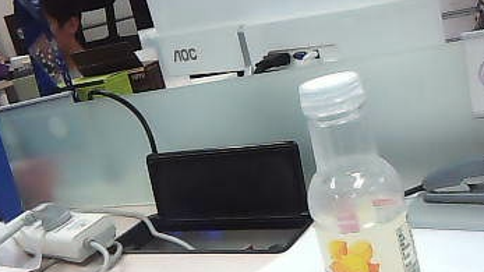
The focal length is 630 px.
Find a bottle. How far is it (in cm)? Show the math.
Position in the image: (356, 191)
Opposite edges: (318, 235), (405, 214)
Size in pixels = sqrt((405 - 318)^2 + (235 - 214)^2) = 89 px
Real size: about 5.7 cm
Depth = focal length * real size / size in pixels = 630 * 5.7 / 89 = 40.3 cm
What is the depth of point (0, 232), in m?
0.81
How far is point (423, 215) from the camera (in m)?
0.65
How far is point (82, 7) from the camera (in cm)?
225.6
